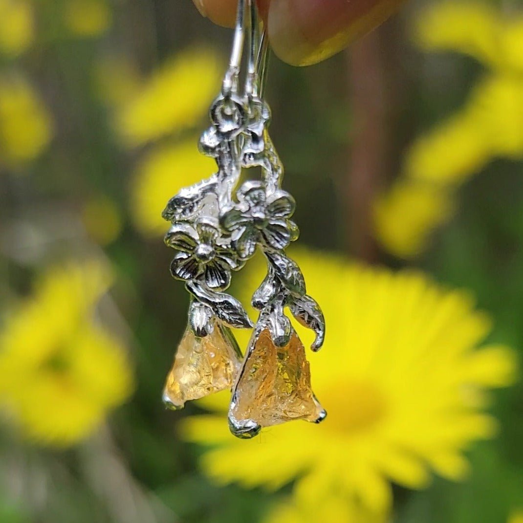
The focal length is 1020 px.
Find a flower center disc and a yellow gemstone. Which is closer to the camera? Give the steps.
Flower center disc: at (354, 406), depth ≈ 17.0 cm
Yellow gemstone: at (273, 387), depth ≈ 12.3 cm
Depths: 12.3 < 17.0
Closer to the camera: yellow gemstone
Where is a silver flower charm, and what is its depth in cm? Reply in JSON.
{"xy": [260, 219], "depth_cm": 11.7}
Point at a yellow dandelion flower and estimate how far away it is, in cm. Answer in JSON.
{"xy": [372, 392], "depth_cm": 17.7}
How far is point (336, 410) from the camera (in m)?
0.168
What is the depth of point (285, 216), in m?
0.118
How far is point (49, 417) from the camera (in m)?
0.212
